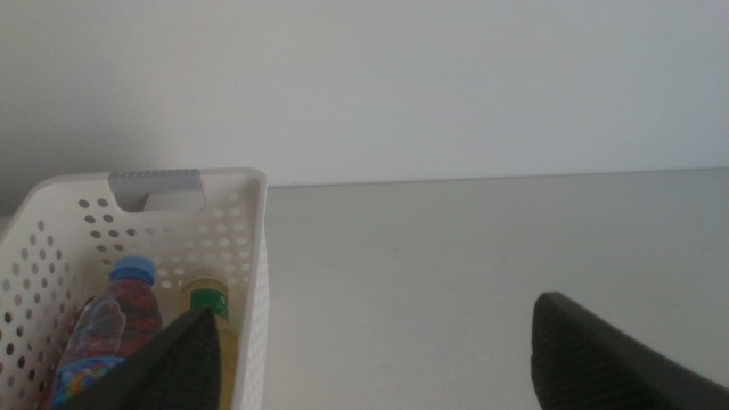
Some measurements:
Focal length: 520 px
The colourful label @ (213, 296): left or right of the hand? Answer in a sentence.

The colourful label @ (213, 296) is positioned to the gripper's left.

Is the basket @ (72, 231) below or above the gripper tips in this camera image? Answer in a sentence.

The basket @ (72, 231) appears above the gripper tips in the camera image.

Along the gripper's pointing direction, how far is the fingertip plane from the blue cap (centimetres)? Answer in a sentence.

Along the gripper's pointing direction, the blue cap lies ahead of the fingertips by 28.3 cm.

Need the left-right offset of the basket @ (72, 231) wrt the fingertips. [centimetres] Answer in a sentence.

In the left-right direction, the basket is displaced from the claw by 25.5 cm to the left.

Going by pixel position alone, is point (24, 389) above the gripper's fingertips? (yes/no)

No.

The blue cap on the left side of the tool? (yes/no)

Yes

